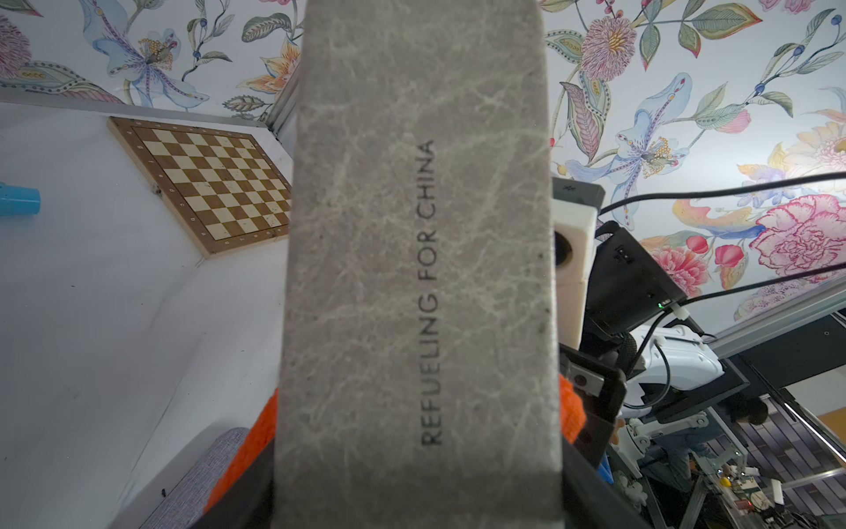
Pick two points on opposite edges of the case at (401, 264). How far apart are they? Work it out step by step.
Physical size ≈ 6.0 cm
Endpoints: (287, 264), (553, 264)
Apparent size = 553 - 287 = 266 px
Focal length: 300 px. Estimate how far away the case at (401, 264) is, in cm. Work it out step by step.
Depth = focal length * physical size / apparent size = 300 * 6.0 / 266 = 6.8 cm
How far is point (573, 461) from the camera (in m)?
0.079
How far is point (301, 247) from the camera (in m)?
0.068
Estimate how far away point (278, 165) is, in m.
0.665
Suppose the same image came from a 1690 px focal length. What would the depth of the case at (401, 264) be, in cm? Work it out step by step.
Depth = focal length * physical size / apparent size = 1690 * 6.0 / 266 = 38.1 cm
